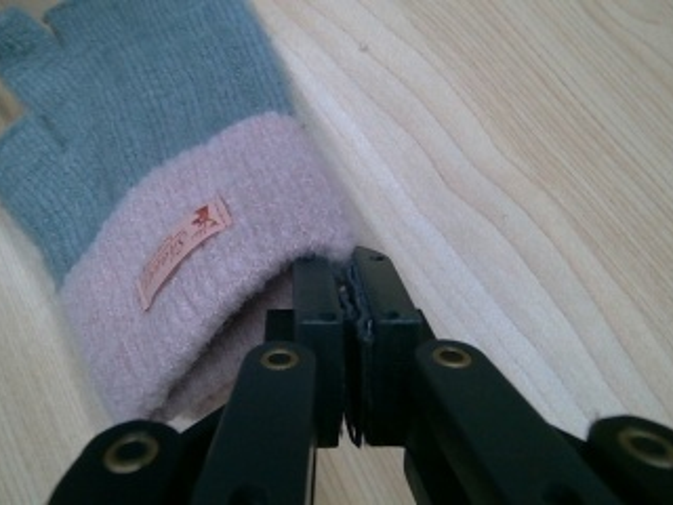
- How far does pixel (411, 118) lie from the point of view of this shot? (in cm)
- 18.8 centimeters
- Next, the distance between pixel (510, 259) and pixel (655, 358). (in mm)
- 60 millimeters
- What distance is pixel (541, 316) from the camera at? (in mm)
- 171 millimeters
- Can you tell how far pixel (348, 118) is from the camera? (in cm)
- 18.5 centimeters
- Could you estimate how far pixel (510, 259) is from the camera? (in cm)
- 17.5 centimeters
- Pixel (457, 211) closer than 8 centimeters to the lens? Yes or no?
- no
